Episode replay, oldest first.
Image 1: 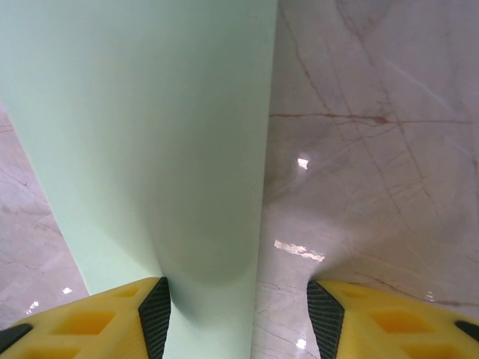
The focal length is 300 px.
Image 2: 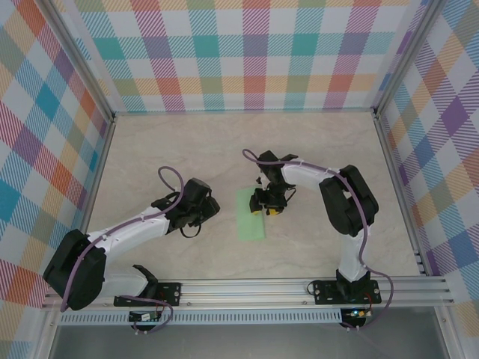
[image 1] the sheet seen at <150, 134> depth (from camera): 3.0 inches
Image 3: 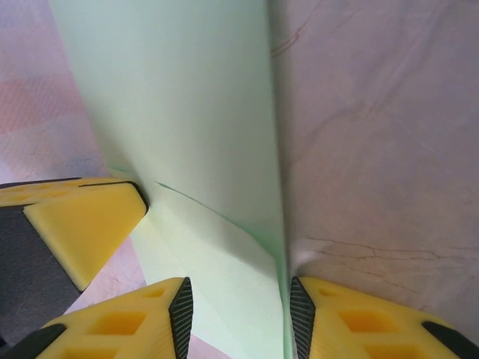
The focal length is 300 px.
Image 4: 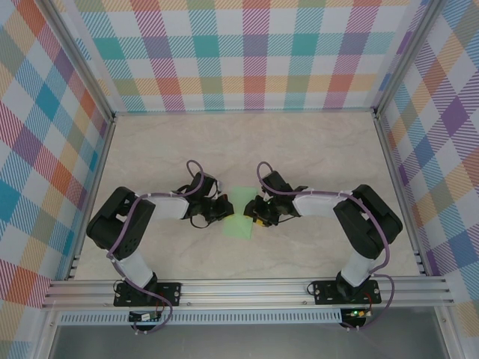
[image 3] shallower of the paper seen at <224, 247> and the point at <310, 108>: the point at <310, 108>
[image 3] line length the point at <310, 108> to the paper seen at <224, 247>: 2.5 inches
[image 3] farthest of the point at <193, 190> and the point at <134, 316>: the point at <193, 190>
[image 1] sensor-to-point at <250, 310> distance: 4.3 inches
